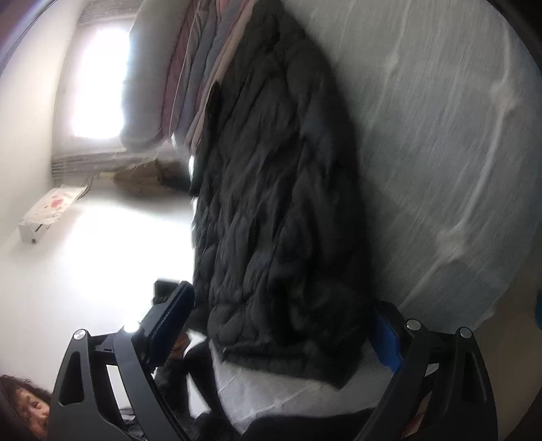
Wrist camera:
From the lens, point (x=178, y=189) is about 2177 millimeters away.
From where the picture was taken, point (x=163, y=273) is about 1500 millimeters away.
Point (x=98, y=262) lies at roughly 1242 millimeters from the camera.
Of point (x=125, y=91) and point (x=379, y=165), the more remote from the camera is point (x=125, y=91).
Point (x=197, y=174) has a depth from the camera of 575 millimeters.
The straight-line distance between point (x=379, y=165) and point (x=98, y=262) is 1888 millimeters.
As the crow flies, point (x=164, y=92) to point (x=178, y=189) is 1760 millimeters.
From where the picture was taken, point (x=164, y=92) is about 560 millimeters away.
